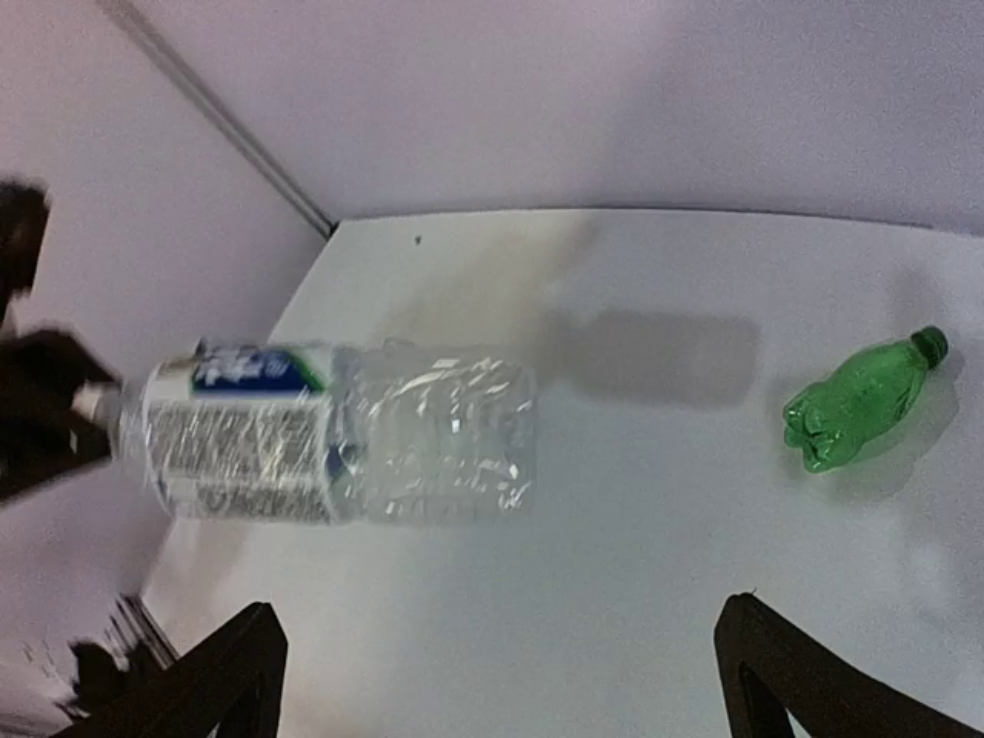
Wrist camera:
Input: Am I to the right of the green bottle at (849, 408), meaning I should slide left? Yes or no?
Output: No
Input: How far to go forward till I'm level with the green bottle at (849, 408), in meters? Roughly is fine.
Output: 0.20 meters along the approach axis.
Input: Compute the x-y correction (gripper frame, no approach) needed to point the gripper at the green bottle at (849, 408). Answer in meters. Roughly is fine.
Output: Shift 0.24 meters to the right and 0.06 meters down.
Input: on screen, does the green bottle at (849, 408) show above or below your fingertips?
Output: The green bottle at (849, 408) appears above the fingertips in the image.
